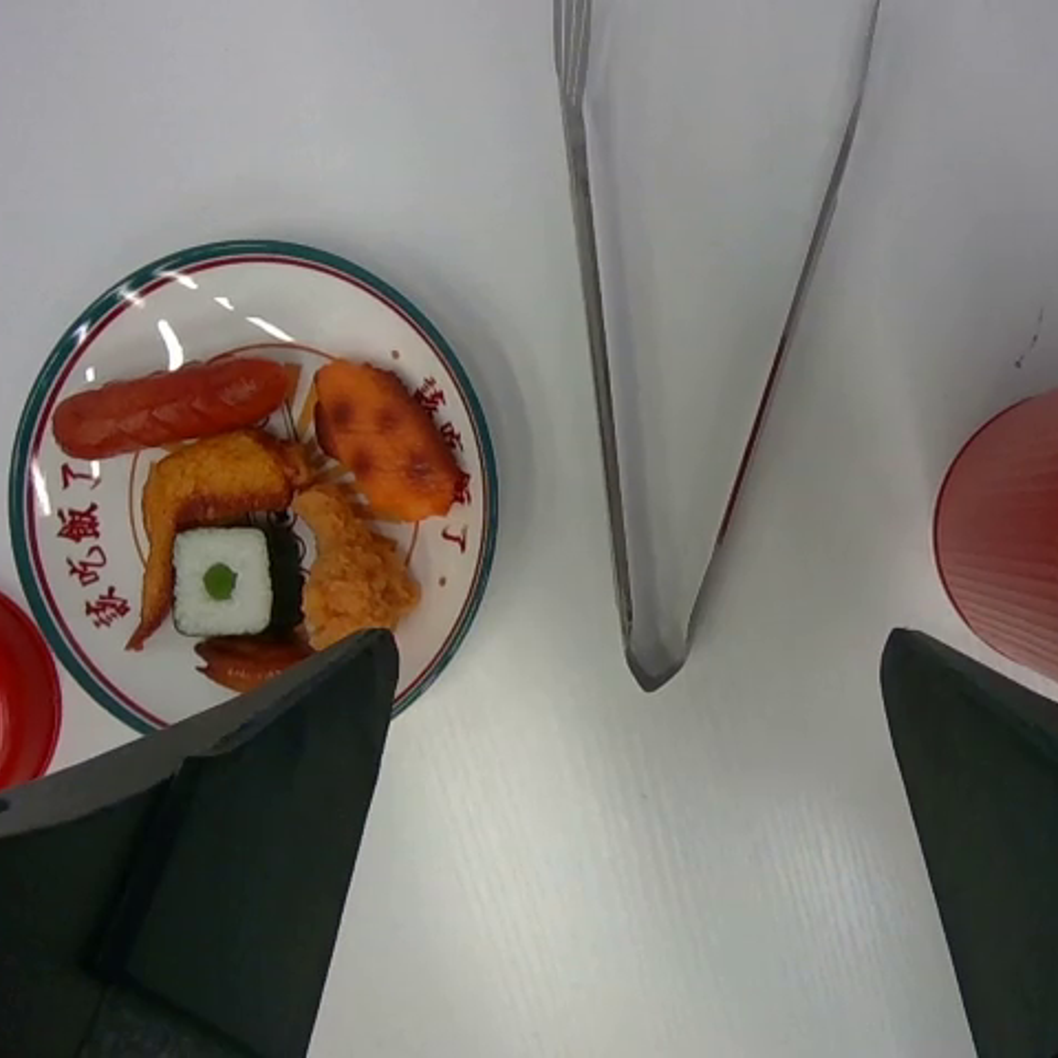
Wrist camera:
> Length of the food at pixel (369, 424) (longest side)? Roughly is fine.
7 cm
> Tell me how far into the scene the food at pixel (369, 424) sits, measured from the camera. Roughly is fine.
32 cm
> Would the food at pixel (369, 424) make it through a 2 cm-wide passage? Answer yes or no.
no
